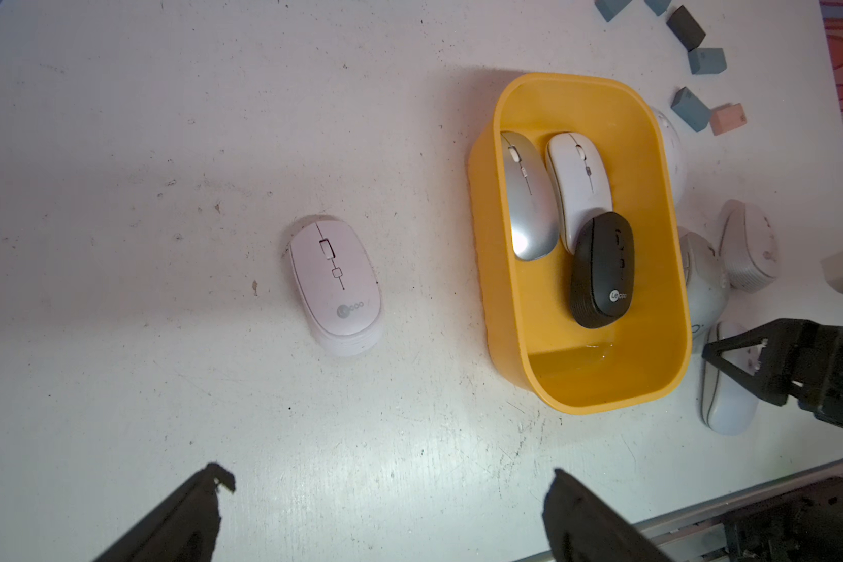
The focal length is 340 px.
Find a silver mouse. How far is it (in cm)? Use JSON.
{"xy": [528, 201], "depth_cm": 29.0}
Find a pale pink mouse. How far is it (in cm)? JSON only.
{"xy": [335, 285], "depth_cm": 24.7}
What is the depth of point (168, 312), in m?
0.244
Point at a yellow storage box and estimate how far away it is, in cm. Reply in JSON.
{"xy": [599, 374], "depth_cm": 30.4}
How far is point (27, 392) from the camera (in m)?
0.220
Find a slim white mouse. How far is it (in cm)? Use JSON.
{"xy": [578, 184], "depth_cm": 30.6}
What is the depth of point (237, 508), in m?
0.244
